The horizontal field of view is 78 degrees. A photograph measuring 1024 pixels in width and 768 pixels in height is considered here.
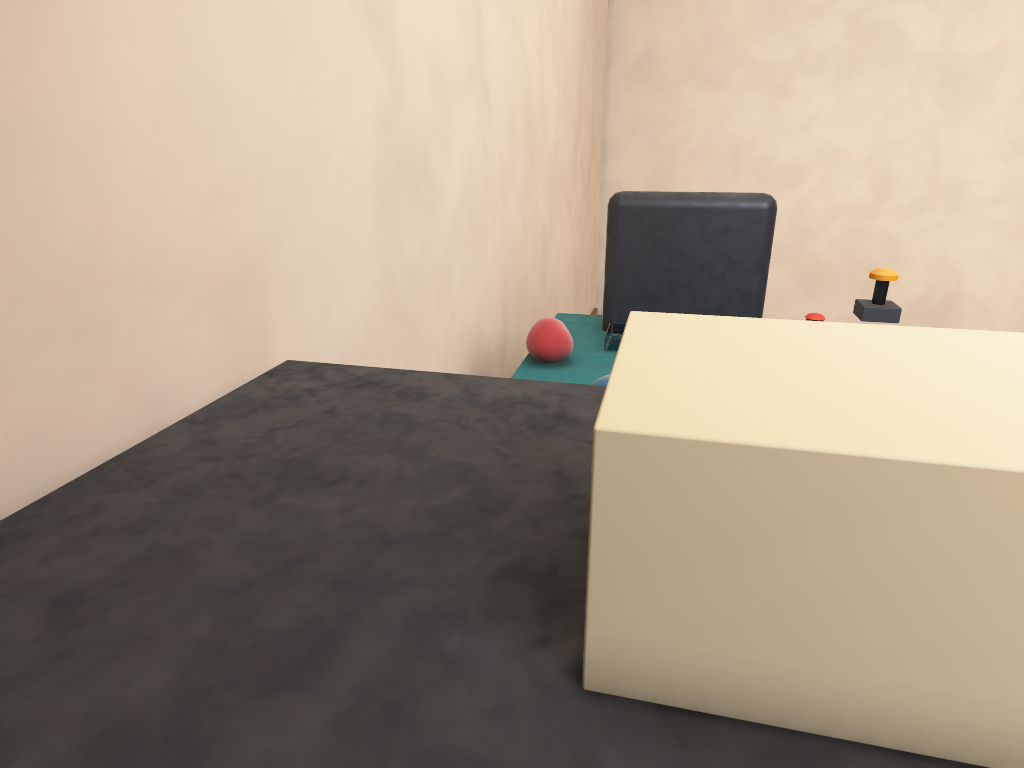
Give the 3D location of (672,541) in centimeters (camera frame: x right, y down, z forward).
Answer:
(7.7, 7.5, 30.5)

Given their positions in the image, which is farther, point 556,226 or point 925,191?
point 925,191

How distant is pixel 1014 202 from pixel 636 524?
203.29 inches

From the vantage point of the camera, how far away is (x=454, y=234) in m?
1.693

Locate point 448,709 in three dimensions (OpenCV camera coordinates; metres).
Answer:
(-0.034, 0.174, 0.341)

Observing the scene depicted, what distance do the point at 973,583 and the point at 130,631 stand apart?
0.458 metres

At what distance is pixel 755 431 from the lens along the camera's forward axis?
28.9cm

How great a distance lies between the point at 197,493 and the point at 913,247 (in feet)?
16.388

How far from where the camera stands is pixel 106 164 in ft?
2.139

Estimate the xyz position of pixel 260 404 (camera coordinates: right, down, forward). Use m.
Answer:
(-0.290, 0.024, 0.736)

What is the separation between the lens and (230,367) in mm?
864

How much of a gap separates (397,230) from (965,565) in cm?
122.4

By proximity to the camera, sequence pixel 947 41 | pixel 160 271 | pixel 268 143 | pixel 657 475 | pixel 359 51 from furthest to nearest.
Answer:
pixel 947 41, pixel 359 51, pixel 268 143, pixel 160 271, pixel 657 475

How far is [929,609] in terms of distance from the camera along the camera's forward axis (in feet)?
0.936

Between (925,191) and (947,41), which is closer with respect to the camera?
(947,41)

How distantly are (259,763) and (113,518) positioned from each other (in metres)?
0.294

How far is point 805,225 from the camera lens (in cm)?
450.2

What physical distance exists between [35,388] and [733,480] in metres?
0.629

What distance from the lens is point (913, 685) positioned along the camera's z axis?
301 millimetres

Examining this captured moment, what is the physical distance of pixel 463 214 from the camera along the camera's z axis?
1.751 meters

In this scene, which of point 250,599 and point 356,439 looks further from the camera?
point 356,439

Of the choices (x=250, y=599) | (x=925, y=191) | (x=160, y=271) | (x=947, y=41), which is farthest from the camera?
(x=925, y=191)

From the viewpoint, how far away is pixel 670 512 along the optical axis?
300mm
